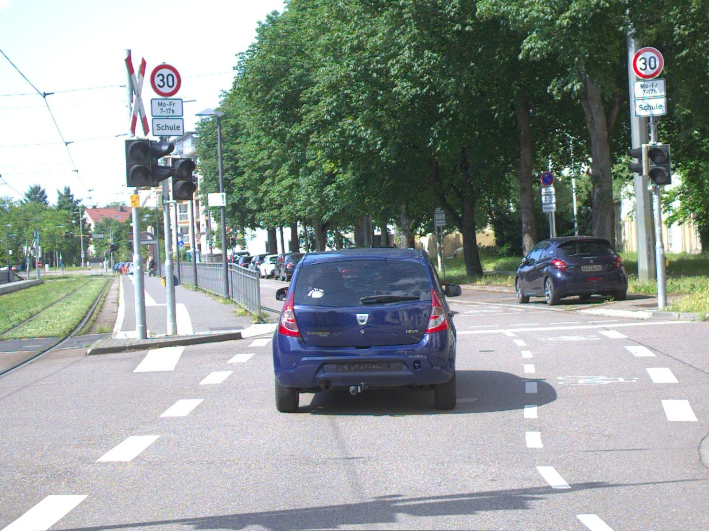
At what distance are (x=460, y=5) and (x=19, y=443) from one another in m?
26.0

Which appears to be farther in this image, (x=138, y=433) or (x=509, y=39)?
(x=509, y=39)

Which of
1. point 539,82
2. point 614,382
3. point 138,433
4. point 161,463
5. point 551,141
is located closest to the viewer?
point 161,463

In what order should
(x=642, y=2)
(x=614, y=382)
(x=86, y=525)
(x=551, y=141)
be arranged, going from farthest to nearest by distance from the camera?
(x=551, y=141) → (x=642, y=2) → (x=614, y=382) → (x=86, y=525)

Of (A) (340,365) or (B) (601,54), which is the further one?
(B) (601,54)

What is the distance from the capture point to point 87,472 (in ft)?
35.0

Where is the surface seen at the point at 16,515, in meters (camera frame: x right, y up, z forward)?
(-2.02, -1.48, 9.10)

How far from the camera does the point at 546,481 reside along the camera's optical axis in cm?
1010

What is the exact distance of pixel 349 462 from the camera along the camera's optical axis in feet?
35.9

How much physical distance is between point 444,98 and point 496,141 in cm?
232

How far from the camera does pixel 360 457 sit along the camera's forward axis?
11.2m

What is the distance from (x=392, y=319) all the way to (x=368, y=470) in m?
2.97

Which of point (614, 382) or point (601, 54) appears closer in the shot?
point (614, 382)

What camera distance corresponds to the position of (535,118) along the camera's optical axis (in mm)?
48469

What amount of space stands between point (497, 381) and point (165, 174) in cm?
887

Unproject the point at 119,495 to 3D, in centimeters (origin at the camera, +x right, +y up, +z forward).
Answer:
(-148, -145, 963)

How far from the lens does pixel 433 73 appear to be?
44.8 meters

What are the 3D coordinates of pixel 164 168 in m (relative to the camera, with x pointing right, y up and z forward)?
(-2.96, 1.51, 23.72)

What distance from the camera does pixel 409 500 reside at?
9346 millimetres

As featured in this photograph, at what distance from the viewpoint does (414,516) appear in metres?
8.87

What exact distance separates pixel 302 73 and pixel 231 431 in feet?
131

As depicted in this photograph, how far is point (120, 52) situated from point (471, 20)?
13.8m

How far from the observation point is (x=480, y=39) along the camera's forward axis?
39.2 meters
